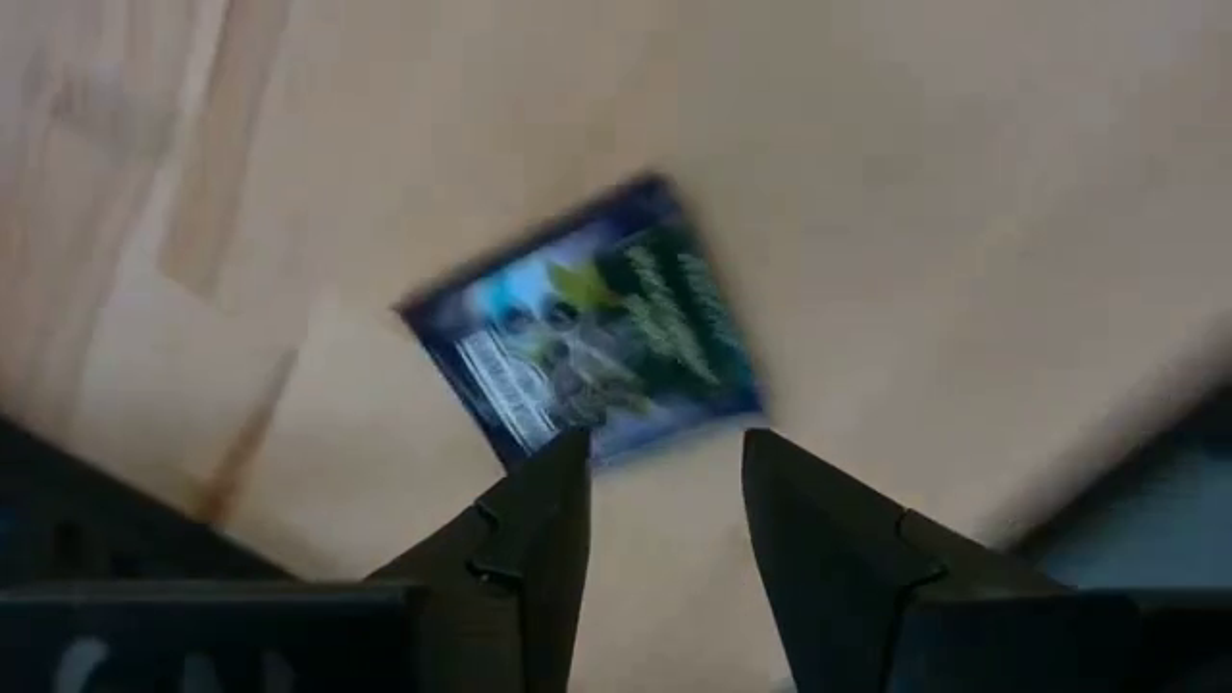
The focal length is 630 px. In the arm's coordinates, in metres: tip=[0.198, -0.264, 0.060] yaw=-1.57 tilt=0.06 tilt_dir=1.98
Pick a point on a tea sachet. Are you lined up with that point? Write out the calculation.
Tea sachet: at (584, 355)
Going straight down, the gripper lands at: (674, 356)
Error right in the picture ≈ -0.023 m
Error up in the picture ≈ -0.001 m
Picture right, in the arm's axes = (cos(yaw), sin(yaw)) = (cos(-1.57), sin(-1.57)) = (0.001, -1.000)
Picture up, in the arm's axes = (-sin(yaw), cos(yaw)) = (1.000, 0.001)
Move = error right × picture right + error up × picture up = -0.023 × (0.001, -1.000) + (-0.001) × (1.000, 0.001) = (-0.001, 0.023) m
New position = tip + move = (0.198, -0.264) + (-0.001, 0.023) = (0.197, -0.241) m
Distance to move = √((-0.001)² + 0.023²) = 0.023 m
Lined up (within 0.02 m)? 0.023 ≥ 0.02, so no
